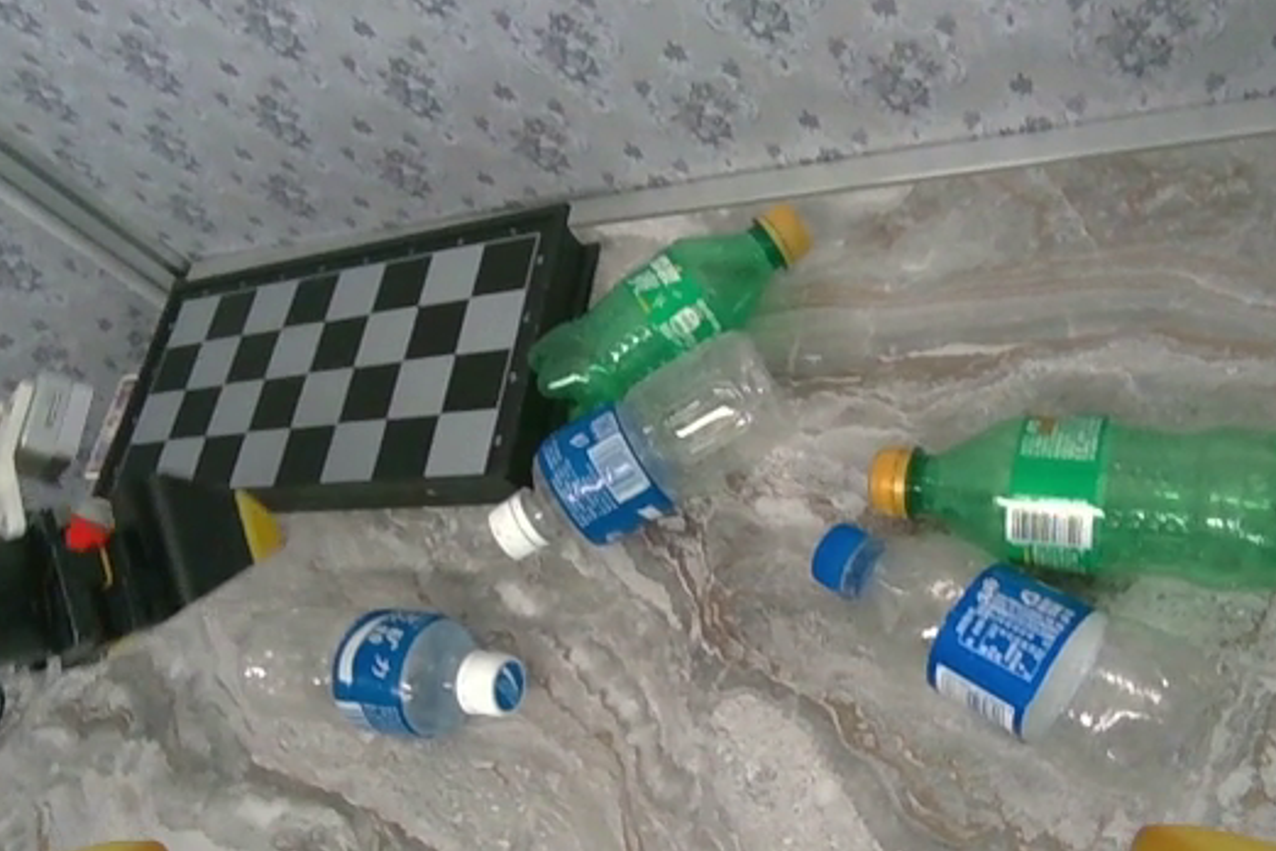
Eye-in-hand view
Operator: If the orange cap near <891, 468> is dragged toward the white-capped bottle near <619, 468>, which side of the orange cap near <891, 468> leads, right or left?
Robot: Left
Operator: If the orange cap near <891, 468> tows the white-capped bottle near <619, 468> behind it, which way is the pair heading in the image, left or right?
Robot: Right
